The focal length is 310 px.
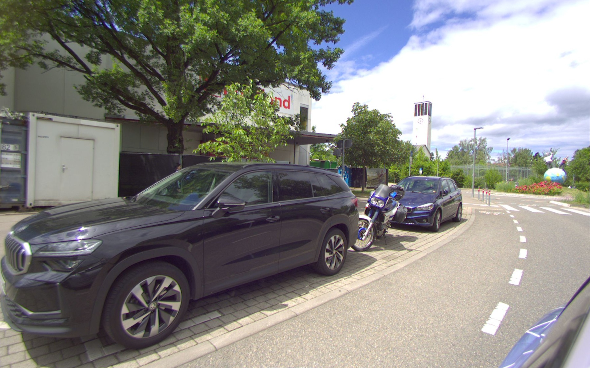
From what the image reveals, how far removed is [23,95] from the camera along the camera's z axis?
18362mm

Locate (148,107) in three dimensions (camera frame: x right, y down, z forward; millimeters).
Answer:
(-7854, -3878, 16831)

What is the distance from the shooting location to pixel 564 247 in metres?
6.79

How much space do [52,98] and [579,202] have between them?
33.5m

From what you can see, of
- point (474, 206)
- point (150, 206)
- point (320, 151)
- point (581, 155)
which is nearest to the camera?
point (150, 206)

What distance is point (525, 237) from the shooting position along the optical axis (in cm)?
800

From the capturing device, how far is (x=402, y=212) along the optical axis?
281 inches

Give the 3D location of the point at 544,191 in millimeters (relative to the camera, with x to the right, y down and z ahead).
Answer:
(25216, 1090, 30305)

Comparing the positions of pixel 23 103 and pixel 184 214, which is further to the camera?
pixel 23 103

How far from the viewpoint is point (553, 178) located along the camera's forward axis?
32.9 meters

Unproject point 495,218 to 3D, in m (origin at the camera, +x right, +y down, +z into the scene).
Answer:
(7.76, 1.39, 11.57)

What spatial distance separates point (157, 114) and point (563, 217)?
19.5 metres

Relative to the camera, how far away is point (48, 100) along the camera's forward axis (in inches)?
753

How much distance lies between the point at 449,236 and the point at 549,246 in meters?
2.02

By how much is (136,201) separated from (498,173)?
58954 mm

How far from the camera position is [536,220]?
11.4 meters

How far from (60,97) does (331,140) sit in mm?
18528

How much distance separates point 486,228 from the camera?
30.8 feet

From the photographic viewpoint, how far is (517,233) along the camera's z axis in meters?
8.52

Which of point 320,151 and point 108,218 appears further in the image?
point 320,151

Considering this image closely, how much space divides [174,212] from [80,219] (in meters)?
0.72

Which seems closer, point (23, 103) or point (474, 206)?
point (474, 206)

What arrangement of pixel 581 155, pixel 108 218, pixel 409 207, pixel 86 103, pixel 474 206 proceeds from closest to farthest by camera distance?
pixel 108 218, pixel 409 207, pixel 474 206, pixel 86 103, pixel 581 155
